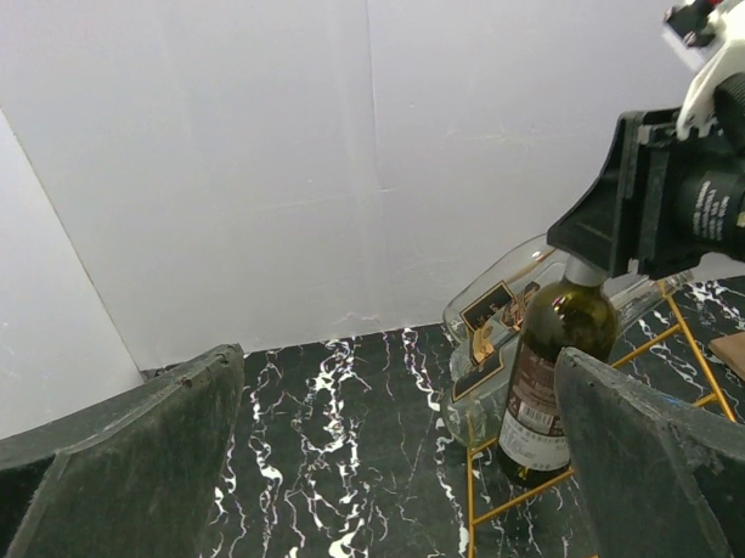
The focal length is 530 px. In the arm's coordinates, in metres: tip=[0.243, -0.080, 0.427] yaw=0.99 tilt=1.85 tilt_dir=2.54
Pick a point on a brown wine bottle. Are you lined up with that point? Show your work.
Brown wine bottle: pixel (570, 313)
Where the gripper would land if lowered vertically: below the picture
Offset right in the picture ≈ 0.115 m
Offset up in the picture ≈ 0.204 m
Picture right, in the arm's axes = (cos(yaw), sin(yaw)) = (cos(0.99), sin(0.99)) = (0.549, 0.836)
Picture up, in the arm's axes = (-sin(yaw), cos(yaw)) = (-0.836, 0.549)
Move = offset right × picture right + offset up × picture up = 0.115 × (0.549, 0.836) + 0.204 × (-0.836, 0.549) = (-0.107, 0.208) m
Goal = tip + move = (0.243, -0.080) + (-0.107, 0.208) = (0.136, 0.128) m
Distance to move = √((-0.107)² + 0.208²) = 0.234 m
Lined up (within 0.02 m)? 0.234 ≥ 0.02, so no
